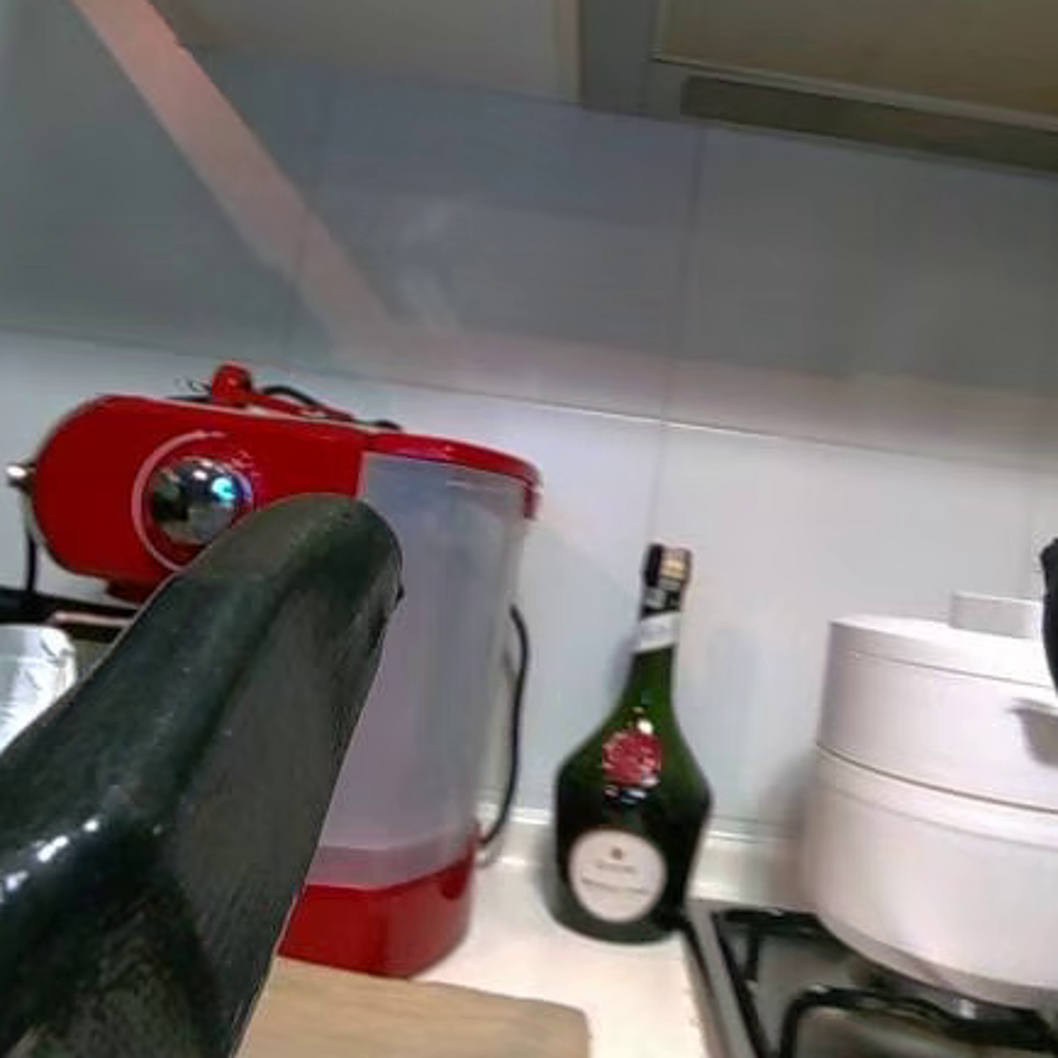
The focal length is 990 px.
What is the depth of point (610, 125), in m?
0.726
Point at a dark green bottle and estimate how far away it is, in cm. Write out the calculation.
Position in the image: (620, 800)
Opposite edges: (597, 937), (689, 568)
Apparent size = √((689 − 597)² + (937 − 568)²) = 380 px
Actual size ≈ 22.0 cm
Depth = focal length × actual size ÷ apparent size = 990 × 22.0 ÷ 380 = 57.3 cm
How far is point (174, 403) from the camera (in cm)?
49.7
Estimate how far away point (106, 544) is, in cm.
47.8
